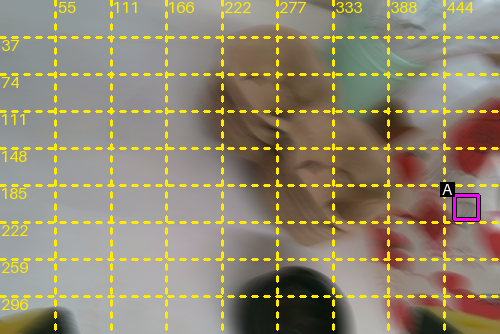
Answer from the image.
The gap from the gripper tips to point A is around 26.8 cm.
